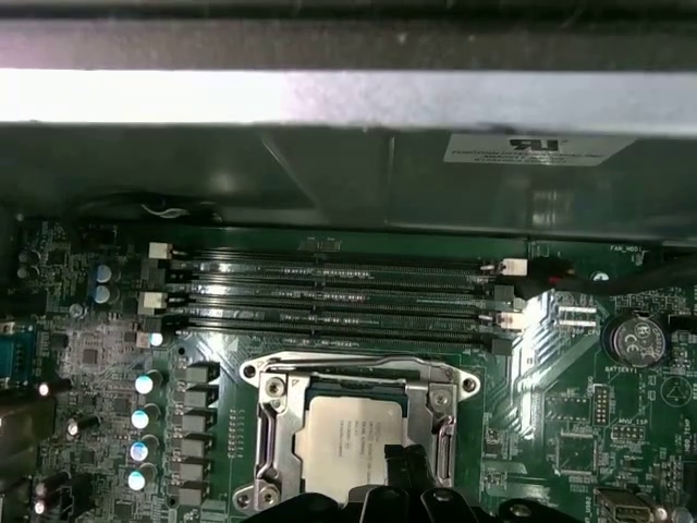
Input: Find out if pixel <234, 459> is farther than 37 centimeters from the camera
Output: No.
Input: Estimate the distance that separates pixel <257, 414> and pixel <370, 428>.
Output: 4.8 centimeters.
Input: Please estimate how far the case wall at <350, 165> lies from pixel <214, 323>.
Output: 12.0 centimeters.
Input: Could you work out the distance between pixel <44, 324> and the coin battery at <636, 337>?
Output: 25.7 centimeters.
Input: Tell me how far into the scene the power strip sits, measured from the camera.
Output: Not in this picture.
